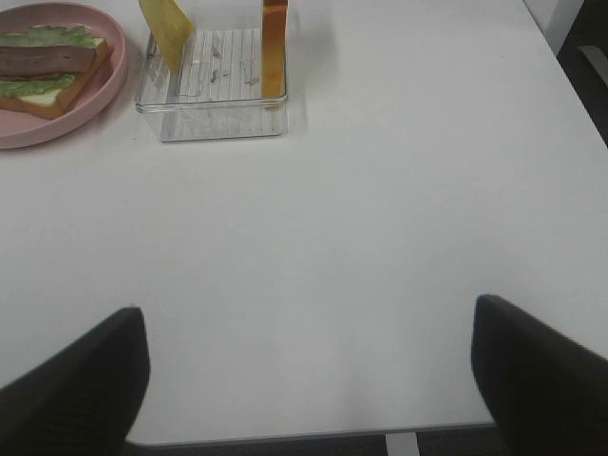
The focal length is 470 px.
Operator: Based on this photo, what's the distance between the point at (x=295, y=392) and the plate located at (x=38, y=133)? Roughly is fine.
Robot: Roughly 32 cm
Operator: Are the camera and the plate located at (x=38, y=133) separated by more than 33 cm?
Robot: Yes
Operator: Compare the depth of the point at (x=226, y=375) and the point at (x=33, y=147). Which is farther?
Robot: The point at (x=33, y=147)
